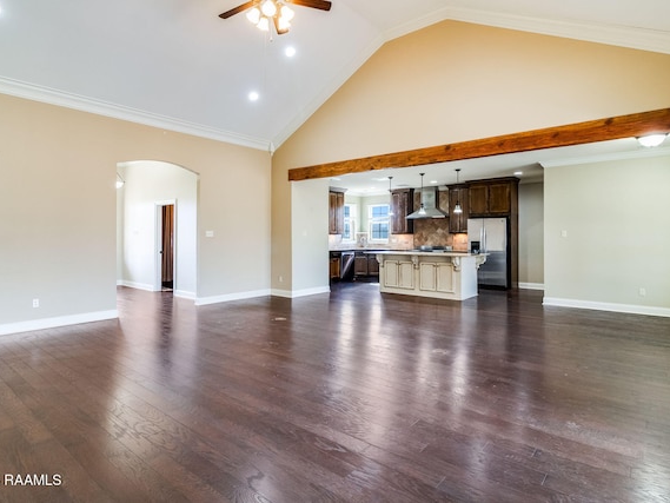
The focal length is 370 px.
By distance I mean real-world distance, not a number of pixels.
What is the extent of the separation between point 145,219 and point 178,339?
5.34 m

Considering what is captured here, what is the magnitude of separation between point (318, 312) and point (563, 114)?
14.6 ft

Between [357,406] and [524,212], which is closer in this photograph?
[357,406]

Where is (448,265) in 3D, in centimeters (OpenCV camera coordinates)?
(232, 29, 751)

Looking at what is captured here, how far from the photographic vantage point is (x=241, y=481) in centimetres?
184

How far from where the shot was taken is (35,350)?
401cm

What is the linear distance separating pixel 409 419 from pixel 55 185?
5.46 m

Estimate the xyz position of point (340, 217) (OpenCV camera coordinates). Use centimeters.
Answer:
(17, -104, 1106)

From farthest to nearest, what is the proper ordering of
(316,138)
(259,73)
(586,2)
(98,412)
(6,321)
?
(316,138)
(259,73)
(6,321)
(586,2)
(98,412)

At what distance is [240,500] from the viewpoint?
5.62 feet

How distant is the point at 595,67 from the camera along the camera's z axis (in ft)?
14.4

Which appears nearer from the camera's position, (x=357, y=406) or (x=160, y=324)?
(x=357, y=406)

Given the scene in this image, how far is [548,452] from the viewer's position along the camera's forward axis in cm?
212

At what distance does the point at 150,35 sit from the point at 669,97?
612 cm

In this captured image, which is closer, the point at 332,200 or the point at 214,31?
the point at 214,31

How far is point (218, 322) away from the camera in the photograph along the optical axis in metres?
5.45

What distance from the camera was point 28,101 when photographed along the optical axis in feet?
15.7

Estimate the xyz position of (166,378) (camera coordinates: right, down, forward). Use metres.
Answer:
(-1.49, 1.12, 3.21)

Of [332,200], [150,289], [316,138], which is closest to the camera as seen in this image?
[316,138]

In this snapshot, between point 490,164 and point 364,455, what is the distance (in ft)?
21.5

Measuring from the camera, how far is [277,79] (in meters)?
6.15

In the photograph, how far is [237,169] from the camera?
24.2ft

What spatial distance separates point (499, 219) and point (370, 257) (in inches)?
158
